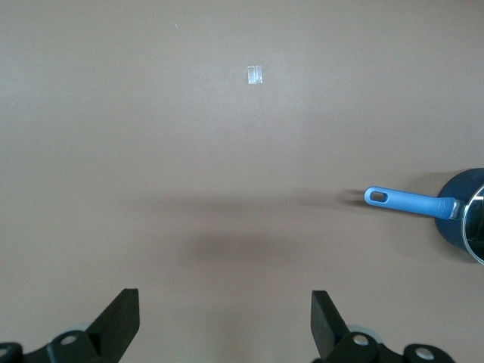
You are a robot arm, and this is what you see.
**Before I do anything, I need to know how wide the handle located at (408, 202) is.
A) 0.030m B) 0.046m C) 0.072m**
A

